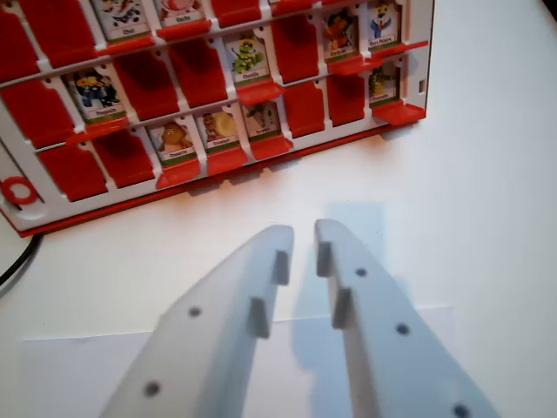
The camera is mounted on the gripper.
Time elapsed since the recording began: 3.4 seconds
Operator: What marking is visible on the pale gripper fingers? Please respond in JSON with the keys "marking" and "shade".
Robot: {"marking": "round spots", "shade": "dark"}
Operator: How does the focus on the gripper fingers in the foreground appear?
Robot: Soft and slightly blurred
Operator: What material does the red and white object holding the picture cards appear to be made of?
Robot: It appears to be made of plastic.
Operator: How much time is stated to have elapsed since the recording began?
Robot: The stated elapsed time is 3.4 seconds.
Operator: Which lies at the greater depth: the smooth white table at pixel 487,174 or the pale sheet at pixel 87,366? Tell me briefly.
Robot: Probably the smooth white table.
